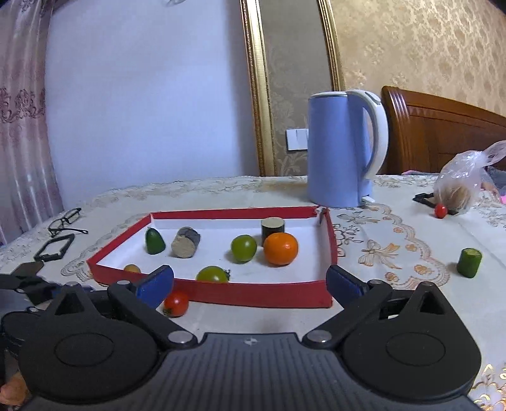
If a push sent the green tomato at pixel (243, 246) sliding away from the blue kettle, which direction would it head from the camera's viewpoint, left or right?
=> left
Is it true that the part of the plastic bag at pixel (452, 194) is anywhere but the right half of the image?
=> no
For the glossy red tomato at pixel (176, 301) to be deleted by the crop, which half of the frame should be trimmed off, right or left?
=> left
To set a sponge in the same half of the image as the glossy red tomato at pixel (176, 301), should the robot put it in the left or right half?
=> left
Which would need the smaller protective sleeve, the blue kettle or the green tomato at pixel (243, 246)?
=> the green tomato
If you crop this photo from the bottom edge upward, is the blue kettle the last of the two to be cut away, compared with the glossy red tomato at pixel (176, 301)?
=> yes
